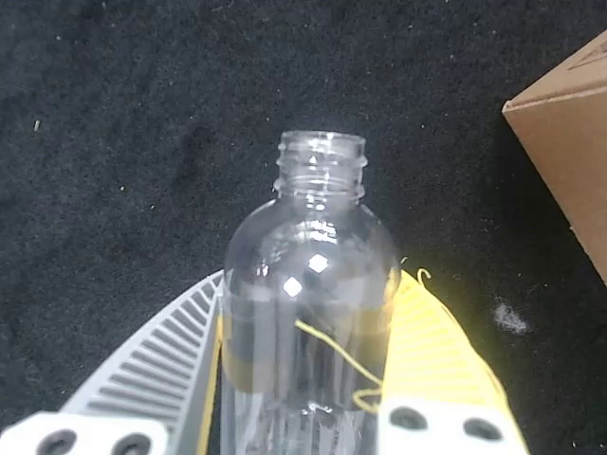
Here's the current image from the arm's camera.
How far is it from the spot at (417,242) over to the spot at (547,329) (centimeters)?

approx. 5.9 centimeters

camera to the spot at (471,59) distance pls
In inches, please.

approx. 5.7 inches

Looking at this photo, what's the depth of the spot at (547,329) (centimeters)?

approx. 15.8 centimeters

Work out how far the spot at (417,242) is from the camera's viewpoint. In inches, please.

approx. 6.0 inches

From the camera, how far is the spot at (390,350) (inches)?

approx. 3.9 inches

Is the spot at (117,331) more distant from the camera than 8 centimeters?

yep

